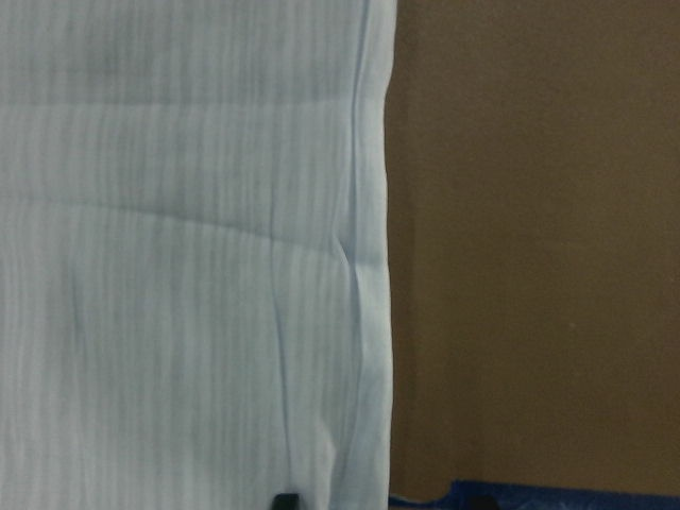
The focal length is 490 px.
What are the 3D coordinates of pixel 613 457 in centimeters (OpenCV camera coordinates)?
(8.4, 6.3, 15.2)

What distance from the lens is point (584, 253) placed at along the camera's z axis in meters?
0.151

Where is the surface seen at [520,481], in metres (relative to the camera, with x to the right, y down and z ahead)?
(0.055, 0.070, 0.151)

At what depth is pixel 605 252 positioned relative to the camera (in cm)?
15.1

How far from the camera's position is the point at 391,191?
5.87 inches

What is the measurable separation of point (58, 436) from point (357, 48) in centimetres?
14.6

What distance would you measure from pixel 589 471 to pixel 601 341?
0.133 feet

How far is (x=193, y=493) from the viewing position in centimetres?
14.7

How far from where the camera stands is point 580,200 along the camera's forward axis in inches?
5.93

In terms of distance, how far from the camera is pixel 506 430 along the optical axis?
15.1 cm

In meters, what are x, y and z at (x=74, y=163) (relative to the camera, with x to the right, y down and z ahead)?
(-0.078, -0.026, 0.144)

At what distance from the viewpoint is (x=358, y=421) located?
14.6cm

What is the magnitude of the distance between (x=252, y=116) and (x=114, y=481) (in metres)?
0.117

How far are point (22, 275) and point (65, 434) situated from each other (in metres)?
0.049

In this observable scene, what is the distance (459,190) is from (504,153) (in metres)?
0.018

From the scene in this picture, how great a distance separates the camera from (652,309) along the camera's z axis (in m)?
0.151

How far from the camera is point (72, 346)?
14.6 centimetres

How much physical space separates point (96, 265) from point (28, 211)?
0.025 meters
